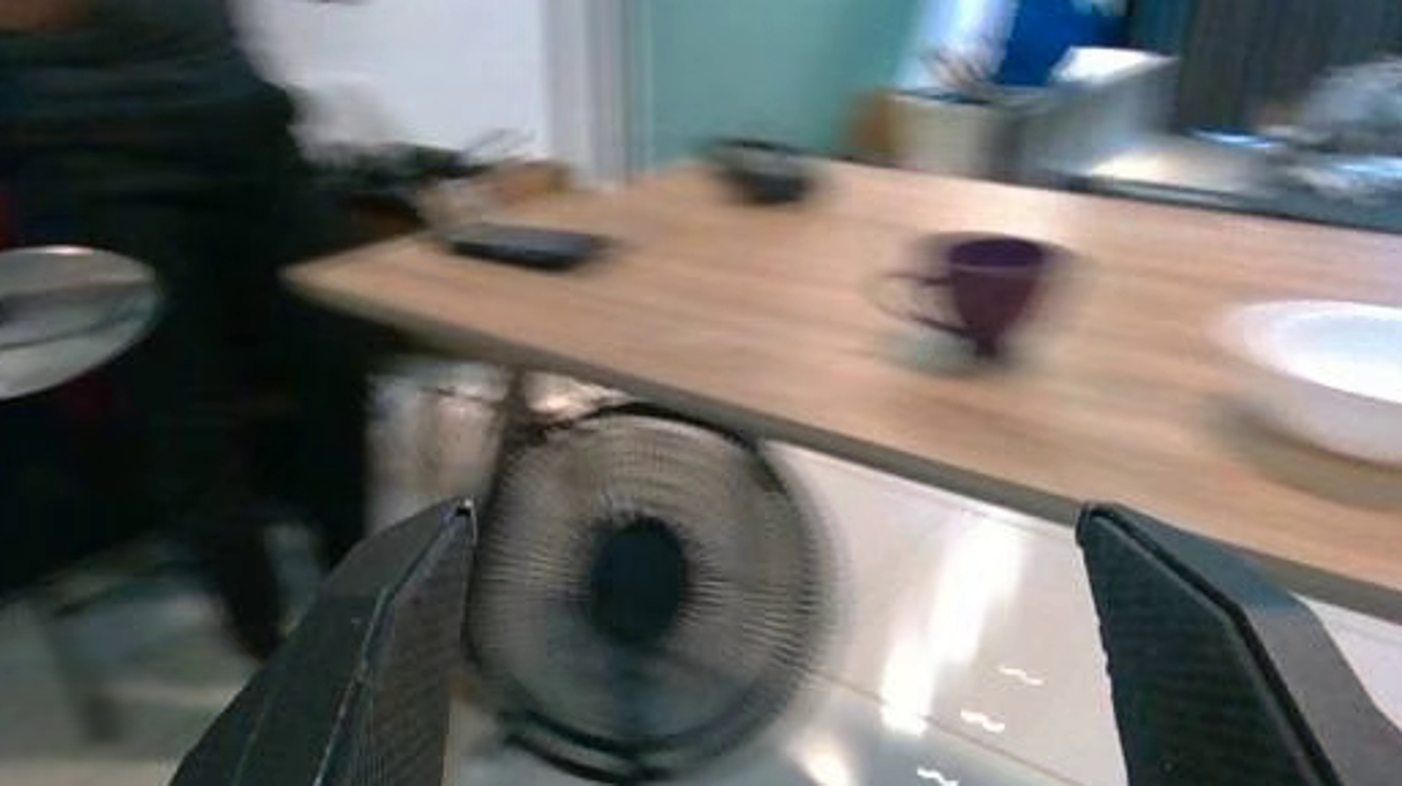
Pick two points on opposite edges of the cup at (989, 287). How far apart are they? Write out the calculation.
Physical size ≈ 8.4 cm
Opposite edges: (919, 252), (1033, 309)
Size in the image = √((1033 - 919)² + (309 - 252)²) = 127 px
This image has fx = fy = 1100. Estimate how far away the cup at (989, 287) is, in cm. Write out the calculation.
Distance from the camera = focal length × physical size / size in the image = 1100 × 8.4 / 127 = 72.8 cm
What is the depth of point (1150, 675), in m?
0.09
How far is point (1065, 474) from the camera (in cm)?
55.0
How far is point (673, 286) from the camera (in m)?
0.84
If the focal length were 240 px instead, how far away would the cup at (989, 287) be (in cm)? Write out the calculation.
Distance from the camera = focal length × physical size / size in the image = 240 × 8.4 / 127 = 15.9 cm
